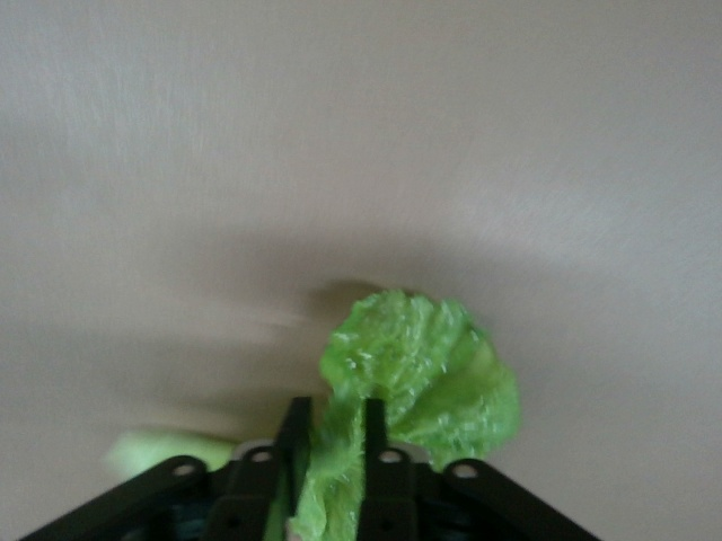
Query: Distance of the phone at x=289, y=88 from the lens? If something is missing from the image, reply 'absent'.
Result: absent
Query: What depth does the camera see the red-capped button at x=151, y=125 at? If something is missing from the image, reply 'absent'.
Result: absent
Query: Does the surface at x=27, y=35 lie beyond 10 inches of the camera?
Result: no
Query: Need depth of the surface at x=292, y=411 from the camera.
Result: 5.9 inches
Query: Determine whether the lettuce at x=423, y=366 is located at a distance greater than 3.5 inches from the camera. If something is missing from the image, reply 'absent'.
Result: yes
